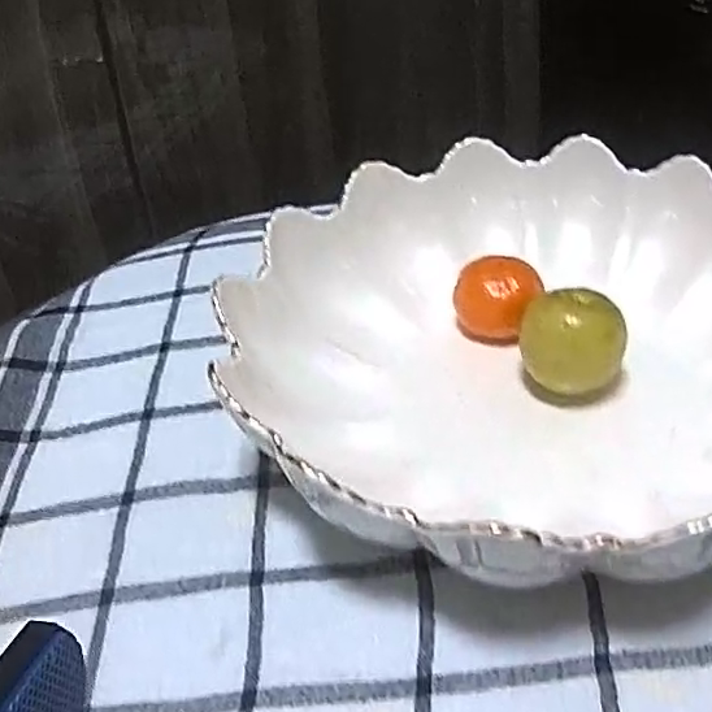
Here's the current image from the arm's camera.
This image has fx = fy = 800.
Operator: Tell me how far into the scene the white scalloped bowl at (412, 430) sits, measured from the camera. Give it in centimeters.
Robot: 34.8cm
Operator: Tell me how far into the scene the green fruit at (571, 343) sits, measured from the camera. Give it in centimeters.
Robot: 33.2cm
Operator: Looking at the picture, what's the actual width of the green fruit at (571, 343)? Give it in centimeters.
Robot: 4.6cm
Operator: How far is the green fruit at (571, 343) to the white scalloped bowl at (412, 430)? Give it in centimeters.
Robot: 7.8cm
